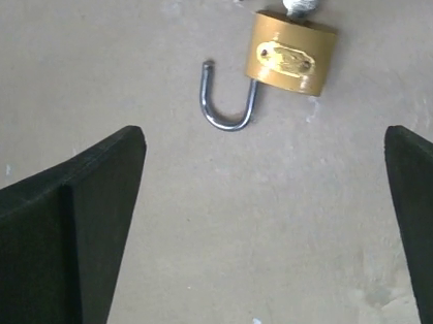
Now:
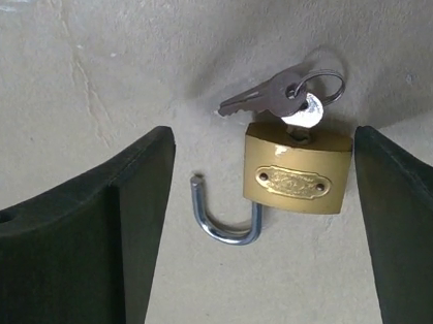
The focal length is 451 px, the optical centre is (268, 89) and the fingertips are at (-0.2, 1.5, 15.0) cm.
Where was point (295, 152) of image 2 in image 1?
[292, 29]
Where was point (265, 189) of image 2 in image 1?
[263, 66]
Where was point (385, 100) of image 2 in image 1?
out of view
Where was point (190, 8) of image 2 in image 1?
out of view
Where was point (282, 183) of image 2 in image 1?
[278, 58]
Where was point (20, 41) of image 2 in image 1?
out of view
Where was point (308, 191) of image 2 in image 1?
[298, 68]
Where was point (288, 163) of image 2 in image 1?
[285, 40]
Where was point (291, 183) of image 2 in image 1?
[285, 58]
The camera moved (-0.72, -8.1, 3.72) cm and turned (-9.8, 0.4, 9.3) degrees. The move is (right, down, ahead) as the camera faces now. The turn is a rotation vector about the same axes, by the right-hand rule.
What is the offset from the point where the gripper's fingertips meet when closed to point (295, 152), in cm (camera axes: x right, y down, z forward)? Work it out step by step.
Same point in image 1: (292, 29)
Lens distortion: small
Without the rotation = (292, 29) rotated by (9.8, -0.4, -9.3) degrees = (273, -55)
Disparity in y = -55 - 152 = -207 px
Pixels from centre = -55 - 89 = -144 px
Depth = (focal length · move down - pixels from centre · move ahead) / disparity = (451 · (-8.1) - (-144) · 3.72) / (-207) = (-3653.1 - (-535.68)) / (-207) = -3117.42 / (-207) = 15.1 cm
Right of the camera = (x - centre x) · depth / focal length = (295 - 268) · 15.1 / 451 = 0.9 cm
Down from the camera = (y - centre y) · depth / focal length = (152 - 89) · 15.1 / 451 = 2.1 cm
From the fingertips = (right, down, depth) - fingertips = (0.9, 2.1, 15.1) - (-0.2, 1.5, 15.0) = (1.1, 0.6, 0.1) cm
Between the fingers? yes
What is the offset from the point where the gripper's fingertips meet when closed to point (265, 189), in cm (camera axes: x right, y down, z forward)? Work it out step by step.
Same point in image 1: (263, 66)
Lens distortion: small
Without the rotation = (263, 66) rotated by (9.8, -0.4, -9.3) degrees = (250, -11)
Disparity in y = -11 - 189 = -200 px
Pixels from centre = -11 - 89 = -100 px
Depth = (focal length · move down - pixels from centre · move ahead) / disparity = (451 · (-8.1) - (-100) · 3.72) / (-200) = (-3653.1 - (-372)) / (-200) = -3281.1 / (-200) = 16.4 cm
Right of the camera = (x - centre x) · depth / focal length = (265 - 268) · 16.4 / 451 = -0.1 cm
Down from the camera = (y - centre y) · depth / focal length = (189 - 89) · 16.4 / 451 = 3.6 cm
From the fingertips = (right, down, depth) - fingertips = (-0.1, 3.6, 16.4) - (-0.2, 1.5, 15.0) = (0.1, 2.1, 1.4) cm
Between the fingers? no
